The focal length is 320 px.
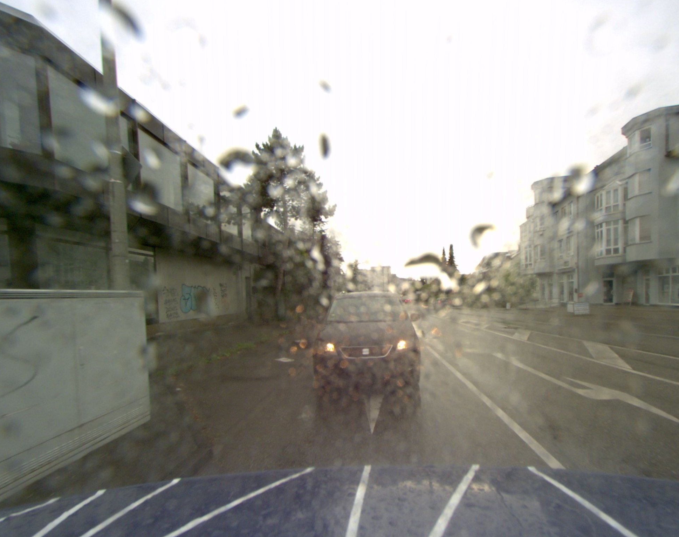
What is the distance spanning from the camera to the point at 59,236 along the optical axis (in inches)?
425

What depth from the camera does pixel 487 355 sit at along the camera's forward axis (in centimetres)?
815

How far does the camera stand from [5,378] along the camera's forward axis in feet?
8.19

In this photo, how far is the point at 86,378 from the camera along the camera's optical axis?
3.11 meters

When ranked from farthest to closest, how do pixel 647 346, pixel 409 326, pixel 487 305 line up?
1. pixel 487 305
2. pixel 647 346
3. pixel 409 326

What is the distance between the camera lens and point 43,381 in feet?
9.02

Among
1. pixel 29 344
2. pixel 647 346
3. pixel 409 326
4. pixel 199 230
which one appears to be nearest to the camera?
pixel 29 344

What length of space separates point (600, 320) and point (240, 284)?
2036cm

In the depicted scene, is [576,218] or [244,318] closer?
[244,318]

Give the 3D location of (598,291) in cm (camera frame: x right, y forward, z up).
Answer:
(2018, 2298, -175)

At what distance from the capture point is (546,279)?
31.8 m

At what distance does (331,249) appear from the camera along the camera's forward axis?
31948mm

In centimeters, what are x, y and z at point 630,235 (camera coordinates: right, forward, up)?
(1929, 1975, 219)

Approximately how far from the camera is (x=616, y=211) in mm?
21116

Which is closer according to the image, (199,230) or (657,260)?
(199,230)

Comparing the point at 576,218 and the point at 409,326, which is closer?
the point at 409,326

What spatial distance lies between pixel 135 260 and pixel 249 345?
7073 millimetres

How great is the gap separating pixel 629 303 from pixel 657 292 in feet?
11.4

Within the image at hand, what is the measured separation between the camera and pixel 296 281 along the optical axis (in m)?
24.3

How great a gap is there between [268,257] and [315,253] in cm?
771

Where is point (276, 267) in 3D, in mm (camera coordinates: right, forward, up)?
(-4452, 23803, -17)

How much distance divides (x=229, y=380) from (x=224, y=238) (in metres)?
10.3

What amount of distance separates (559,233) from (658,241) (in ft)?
34.3
